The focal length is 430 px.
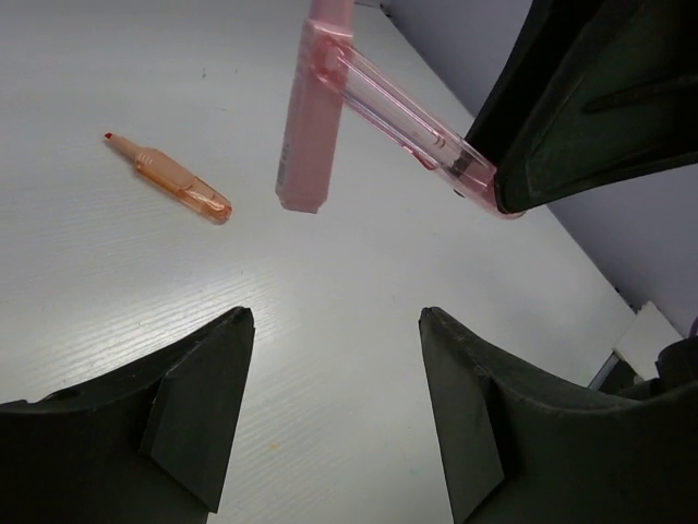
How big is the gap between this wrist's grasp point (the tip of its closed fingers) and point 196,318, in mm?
192

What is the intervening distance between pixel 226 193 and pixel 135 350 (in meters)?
0.163

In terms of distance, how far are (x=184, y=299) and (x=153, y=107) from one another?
20.2 centimetres

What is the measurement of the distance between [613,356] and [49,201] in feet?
2.059

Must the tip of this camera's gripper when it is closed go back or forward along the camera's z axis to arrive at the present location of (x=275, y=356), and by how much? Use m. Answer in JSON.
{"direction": "forward", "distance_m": 0.172}

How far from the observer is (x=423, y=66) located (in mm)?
751

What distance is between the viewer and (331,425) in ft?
1.031

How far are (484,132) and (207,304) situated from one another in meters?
0.245

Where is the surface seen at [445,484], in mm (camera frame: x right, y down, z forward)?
(73, 170, 333)

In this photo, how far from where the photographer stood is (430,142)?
0.118 meters

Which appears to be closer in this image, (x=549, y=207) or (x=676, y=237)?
(x=676, y=237)

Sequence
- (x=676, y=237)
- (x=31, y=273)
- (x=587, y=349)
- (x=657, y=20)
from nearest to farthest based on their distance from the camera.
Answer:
(x=657, y=20), (x=31, y=273), (x=587, y=349), (x=676, y=237)

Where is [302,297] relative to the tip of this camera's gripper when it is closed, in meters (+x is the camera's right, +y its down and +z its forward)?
(-0.036, 0.009, 0.214)

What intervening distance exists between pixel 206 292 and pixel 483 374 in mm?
275

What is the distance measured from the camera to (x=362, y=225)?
44.9cm

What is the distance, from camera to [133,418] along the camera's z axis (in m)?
0.072

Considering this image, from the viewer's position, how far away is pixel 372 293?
0.405m

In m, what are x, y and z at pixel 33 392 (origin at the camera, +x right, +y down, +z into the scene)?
(-0.180, 0.070, 0.238)

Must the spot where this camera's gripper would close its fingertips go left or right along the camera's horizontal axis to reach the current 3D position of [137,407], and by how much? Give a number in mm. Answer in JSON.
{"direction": "left", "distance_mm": 31}

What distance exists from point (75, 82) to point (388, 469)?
1.357ft

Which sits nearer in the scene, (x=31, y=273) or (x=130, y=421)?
(x=130, y=421)

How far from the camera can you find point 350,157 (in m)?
0.502

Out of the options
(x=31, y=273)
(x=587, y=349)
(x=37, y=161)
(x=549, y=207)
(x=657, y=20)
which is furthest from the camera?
(x=549, y=207)

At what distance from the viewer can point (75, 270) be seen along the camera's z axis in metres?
0.285

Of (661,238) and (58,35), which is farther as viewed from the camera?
(661,238)

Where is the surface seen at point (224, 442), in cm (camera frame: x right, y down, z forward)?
(-3.6, 4.9, 12.0)

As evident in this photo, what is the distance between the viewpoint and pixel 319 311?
14.29 inches
